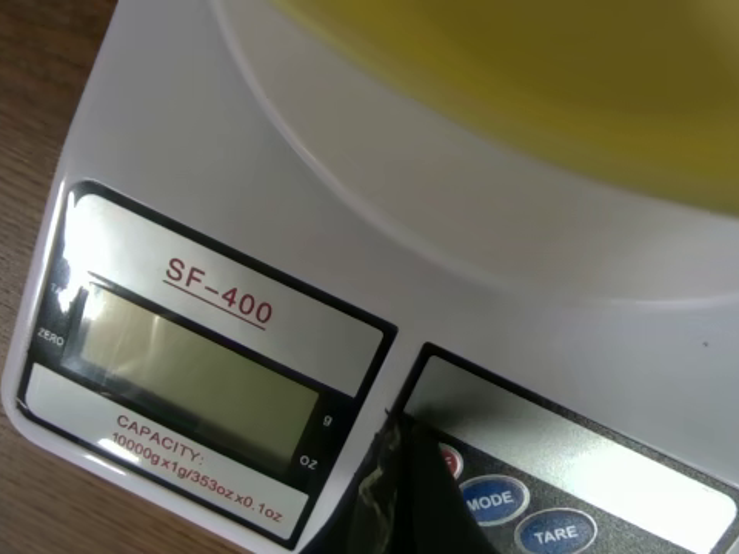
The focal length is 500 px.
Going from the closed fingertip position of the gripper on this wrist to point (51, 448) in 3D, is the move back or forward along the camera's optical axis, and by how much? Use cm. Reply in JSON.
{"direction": "forward", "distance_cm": 2.1}

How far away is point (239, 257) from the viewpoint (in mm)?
98

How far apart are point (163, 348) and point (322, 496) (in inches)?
1.74

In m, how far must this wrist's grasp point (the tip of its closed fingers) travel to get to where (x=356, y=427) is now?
0.012

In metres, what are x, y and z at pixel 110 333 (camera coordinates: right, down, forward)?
(-0.053, 0.011, 0.107)

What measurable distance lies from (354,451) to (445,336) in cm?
3.1

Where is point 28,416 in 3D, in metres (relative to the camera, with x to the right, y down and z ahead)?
(-0.074, 0.030, 0.115)

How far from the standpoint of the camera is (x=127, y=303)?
4.12 inches

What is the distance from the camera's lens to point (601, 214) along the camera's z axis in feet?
0.238

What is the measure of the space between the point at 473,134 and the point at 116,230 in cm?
7.2

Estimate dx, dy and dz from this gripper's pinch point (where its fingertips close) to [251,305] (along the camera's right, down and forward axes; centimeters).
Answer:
(-3.0, -2.8, 0.4)

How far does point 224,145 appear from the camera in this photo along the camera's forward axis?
0.311 ft

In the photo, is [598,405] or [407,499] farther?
[598,405]

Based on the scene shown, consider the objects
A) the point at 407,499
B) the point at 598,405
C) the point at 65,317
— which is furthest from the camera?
the point at 65,317

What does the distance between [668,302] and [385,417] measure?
0.179 feet

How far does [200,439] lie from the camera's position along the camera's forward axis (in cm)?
10.8

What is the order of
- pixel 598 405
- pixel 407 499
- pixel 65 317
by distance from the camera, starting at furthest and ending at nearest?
pixel 65 317 > pixel 598 405 > pixel 407 499

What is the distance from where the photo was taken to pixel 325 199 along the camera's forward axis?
0.092 meters

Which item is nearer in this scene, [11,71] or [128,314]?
[128,314]

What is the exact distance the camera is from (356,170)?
80 millimetres

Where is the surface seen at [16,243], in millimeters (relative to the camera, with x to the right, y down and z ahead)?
(-87, -8, 131)

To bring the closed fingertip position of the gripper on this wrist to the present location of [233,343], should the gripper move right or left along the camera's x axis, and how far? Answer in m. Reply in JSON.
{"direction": "left", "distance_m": 0.035}

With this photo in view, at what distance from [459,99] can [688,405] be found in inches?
2.67

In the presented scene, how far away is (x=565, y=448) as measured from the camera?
9.1 cm

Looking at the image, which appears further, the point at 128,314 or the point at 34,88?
the point at 34,88

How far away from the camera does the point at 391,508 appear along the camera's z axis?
64 mm

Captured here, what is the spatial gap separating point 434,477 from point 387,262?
3.8cm
